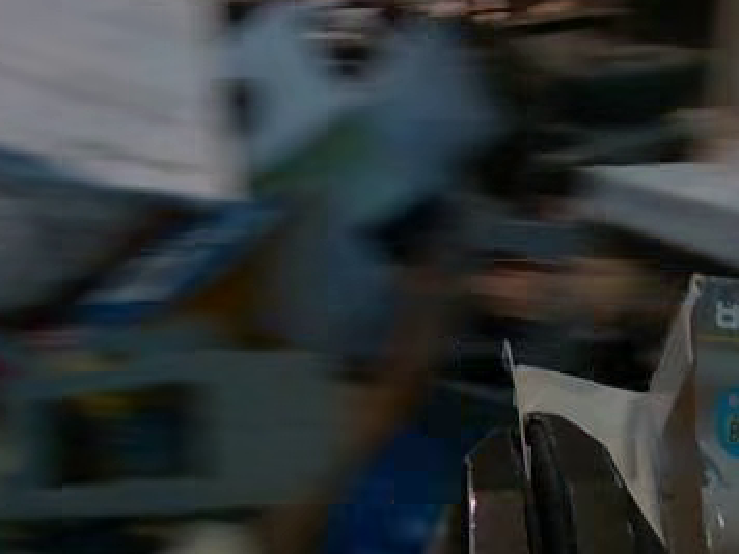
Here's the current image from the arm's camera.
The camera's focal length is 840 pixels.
Input: Is it more than 9.7 centimetres from the camera to the spot at pixel column 94, row 430?
A: No
B: Yes
Output: B
Input: Is it more than 10 centimetres from the camera to the spot at pixel column 225, row 482?
A: Yes
B: No
Output: A
Input: Is it more than 46 centimetres from the camera to the spot at pixel column 299, row 108?
A: Yes
B: No
Output: B
